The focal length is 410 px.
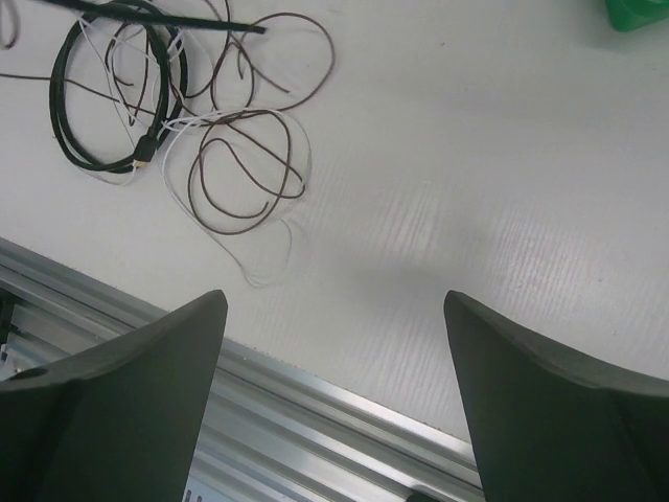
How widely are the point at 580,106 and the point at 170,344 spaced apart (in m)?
0.280

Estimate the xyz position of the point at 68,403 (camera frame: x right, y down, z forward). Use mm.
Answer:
(-42, 23, 64)

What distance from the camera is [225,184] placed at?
332 millimetres

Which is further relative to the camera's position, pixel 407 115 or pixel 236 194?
pixel 236 194

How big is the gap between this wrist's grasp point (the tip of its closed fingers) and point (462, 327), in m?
0.047

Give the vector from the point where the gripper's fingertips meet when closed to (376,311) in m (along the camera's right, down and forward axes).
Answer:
(0.032, 0.023, 0.152)

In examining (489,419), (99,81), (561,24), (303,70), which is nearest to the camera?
(489,419)

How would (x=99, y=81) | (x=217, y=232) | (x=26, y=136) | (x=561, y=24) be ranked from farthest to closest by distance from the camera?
(x=26, y=136) → (x=99, y=81) → (x=217, y=232) → (x=561, y=24)

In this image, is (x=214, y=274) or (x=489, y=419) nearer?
(x=489, y=419)

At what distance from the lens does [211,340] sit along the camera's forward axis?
13.5cm

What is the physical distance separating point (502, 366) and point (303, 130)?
0.255m

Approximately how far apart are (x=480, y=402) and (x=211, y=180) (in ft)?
0.930

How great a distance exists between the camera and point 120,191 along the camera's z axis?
1.186 ft

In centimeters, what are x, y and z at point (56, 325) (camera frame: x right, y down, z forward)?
(-26.8, 6.7, 38.8)

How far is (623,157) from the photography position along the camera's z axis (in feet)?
0.833

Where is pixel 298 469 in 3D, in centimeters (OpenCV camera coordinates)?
(-3.0, 17.0, 32.3)

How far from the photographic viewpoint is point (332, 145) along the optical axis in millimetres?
306

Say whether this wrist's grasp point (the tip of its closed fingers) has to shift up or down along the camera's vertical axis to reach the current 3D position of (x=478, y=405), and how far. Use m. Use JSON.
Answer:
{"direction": "down", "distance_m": 0.024}

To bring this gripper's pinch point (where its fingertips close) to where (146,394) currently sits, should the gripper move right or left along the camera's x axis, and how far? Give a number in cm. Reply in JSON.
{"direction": "left", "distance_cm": 4.0}

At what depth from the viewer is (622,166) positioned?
25.4 centimetres

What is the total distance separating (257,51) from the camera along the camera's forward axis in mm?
320

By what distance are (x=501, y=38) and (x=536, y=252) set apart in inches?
5.73

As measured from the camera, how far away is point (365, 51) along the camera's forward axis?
297mm

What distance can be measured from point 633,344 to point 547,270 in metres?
0.069

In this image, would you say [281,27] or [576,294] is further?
[281,27]

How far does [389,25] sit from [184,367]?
278 millimetres

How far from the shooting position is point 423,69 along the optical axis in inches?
11.25
